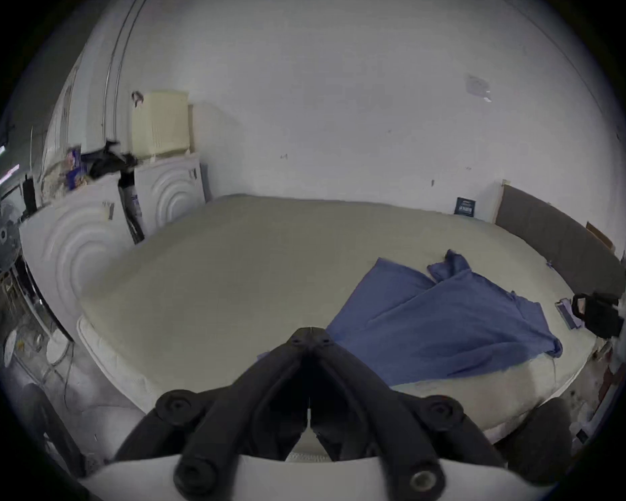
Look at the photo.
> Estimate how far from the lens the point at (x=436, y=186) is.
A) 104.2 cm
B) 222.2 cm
A
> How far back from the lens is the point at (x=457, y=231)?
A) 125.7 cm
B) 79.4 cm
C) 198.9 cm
B
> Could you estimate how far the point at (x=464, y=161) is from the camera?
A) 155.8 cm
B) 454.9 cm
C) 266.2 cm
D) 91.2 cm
D
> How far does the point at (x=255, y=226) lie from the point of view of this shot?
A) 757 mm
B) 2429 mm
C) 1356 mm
A
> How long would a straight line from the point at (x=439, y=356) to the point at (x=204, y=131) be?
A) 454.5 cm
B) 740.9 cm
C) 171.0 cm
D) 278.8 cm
C
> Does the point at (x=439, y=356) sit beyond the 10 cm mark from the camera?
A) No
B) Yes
B
